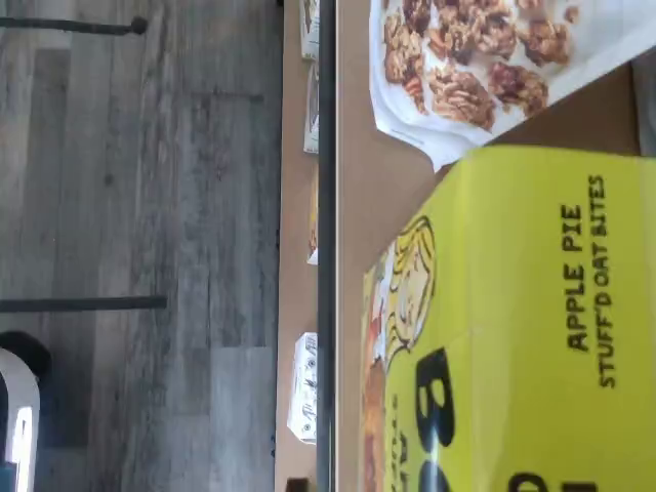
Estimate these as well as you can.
Tell me the distance from the camera to the granola bag located at x=482, y=63.
=> 0.212 m
I want the depth gap: how far behind the green box located at x=532, y=339 is the surface at x=197, y=208?
=> 0.890 m
What's the z-distance of the surface at x=508, y=248 from the camera?
=> 0.119 m
Give me the depth of the surface at x=366, y=391.
=> 0.243 m
Find the depth of the surface at x=137, y=189.
=> 0.998 m
distance from camera to the surface at x=58, y=231?
=> 0.967 m
how far away is the green box located at x=532, y=339 from the granola bag located at x=482, y=63
=> 0.127 m
At what distance from the camera does the surface at x=325, y=18 appear?
=> 0.332 m
